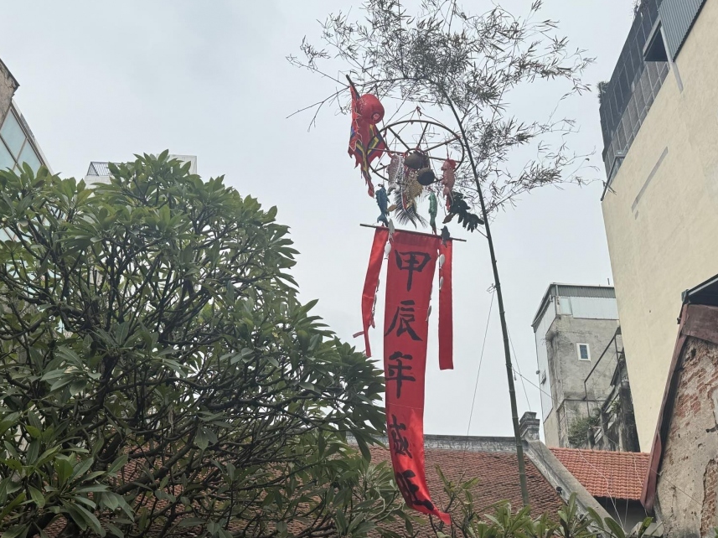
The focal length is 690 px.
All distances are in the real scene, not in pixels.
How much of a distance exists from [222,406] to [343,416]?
997 millimetres

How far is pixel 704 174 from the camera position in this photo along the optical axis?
1433 centimetres

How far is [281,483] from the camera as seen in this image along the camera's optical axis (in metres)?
5.99

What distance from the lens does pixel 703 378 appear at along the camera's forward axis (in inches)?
286

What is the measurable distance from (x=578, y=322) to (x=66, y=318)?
2071cm

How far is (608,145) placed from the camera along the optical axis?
771 inches

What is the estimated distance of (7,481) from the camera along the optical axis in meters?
4.13

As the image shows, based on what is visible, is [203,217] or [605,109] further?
[605,109]

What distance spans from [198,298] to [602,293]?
821 inches

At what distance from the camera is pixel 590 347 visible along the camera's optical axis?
23.4 m

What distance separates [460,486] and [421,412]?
1046 millimetres

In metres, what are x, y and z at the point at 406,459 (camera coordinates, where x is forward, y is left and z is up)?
(4.95, -0.33, -1.34)

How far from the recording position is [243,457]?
5757 mm

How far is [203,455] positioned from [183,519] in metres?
0.50

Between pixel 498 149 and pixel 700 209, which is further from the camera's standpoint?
pixel 700 209

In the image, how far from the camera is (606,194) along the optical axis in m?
19.8

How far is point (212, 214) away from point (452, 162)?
2086 millimetres

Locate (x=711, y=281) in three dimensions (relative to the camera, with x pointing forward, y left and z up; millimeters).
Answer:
(7088, -3456, -124)

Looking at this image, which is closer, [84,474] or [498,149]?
[84,474]

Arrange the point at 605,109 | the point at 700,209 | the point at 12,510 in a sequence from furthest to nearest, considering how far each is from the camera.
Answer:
the point at 605,109
the point at 700,209
the point at 12,510

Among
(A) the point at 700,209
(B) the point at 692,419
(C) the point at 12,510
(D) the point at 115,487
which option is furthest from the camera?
(A) the point at 700,209

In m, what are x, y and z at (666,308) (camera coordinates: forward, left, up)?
(16.05, -6.85, -0.88)

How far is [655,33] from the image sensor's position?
1614 cm
